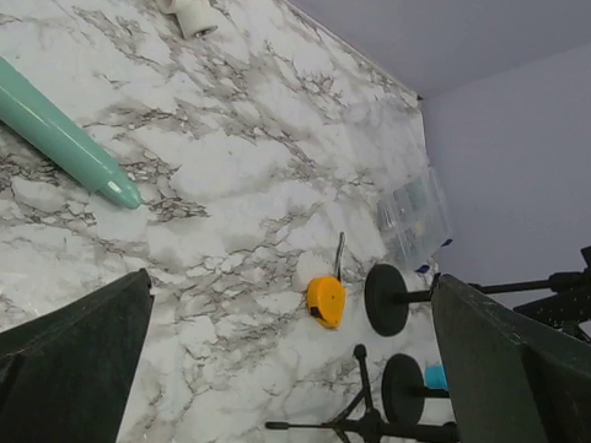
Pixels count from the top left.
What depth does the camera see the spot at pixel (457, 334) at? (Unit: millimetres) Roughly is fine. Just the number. 122
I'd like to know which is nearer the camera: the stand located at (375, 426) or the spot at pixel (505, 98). stand located at (375, 426)
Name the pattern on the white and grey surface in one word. Marbled
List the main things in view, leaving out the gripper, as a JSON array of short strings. ["teal green rolling pin-like object", "yellow tape measure-like object", "black stand with legs", "black discs on rods", "clear plastic container", "white cylindrical object"]
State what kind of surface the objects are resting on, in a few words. A white and grey marble-look surface
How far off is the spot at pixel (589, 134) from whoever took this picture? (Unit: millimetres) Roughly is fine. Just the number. 809
